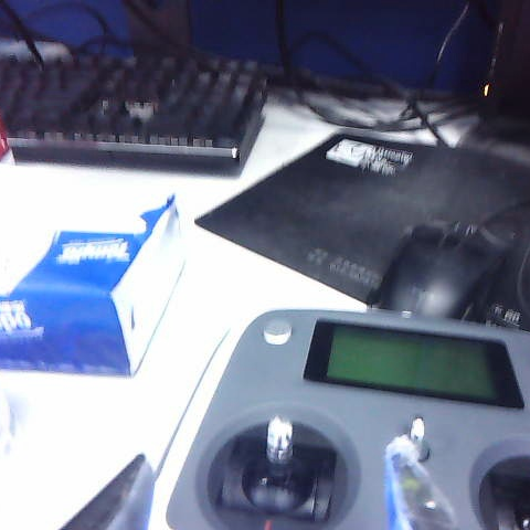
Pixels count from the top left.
To be in line with the box at <78, 308>, the fingertips should slide 100 mm to the left.
The distance between the lens and the box at <78, 308> is 226 mm.
